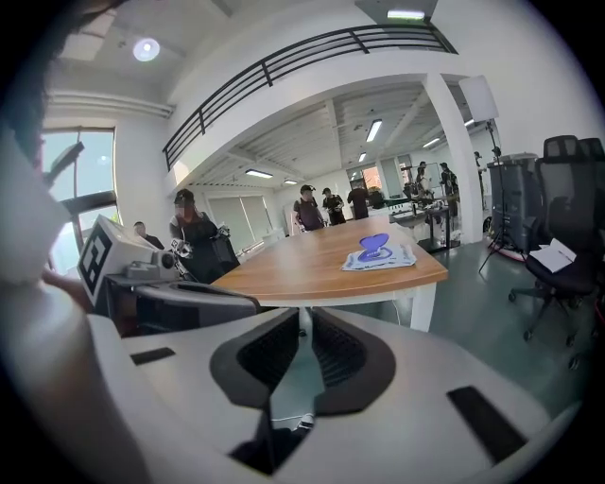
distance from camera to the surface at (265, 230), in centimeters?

Maybe 538.2 cm.

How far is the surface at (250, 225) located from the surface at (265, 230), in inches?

About 25.5 in, straight-line.

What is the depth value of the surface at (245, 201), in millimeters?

The camera is 4865 mm from the surface at (245, 201).

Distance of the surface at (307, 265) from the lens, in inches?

23.2 in or so.

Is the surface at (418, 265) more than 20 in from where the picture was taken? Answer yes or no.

no

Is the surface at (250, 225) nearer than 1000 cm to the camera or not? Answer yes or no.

yes

